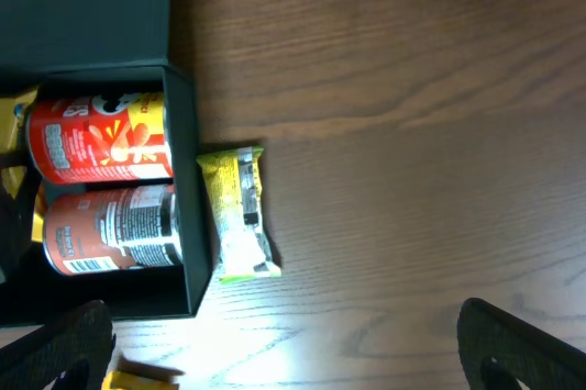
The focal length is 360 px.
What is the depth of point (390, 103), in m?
0.32
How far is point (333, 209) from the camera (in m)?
0.33
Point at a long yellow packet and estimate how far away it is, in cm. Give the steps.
Pixel: (230, 166)
Opposite edges: (229, 151), (248, 278)
Apparent size = √((248 − 229)² + (278 − 151)²) = 128 px
True size ≈ 11.6 cm
Depth = focal length × true size / apparent size = 360 × 11.6 / 128 = 32.6 cm
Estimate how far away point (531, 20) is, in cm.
30.4
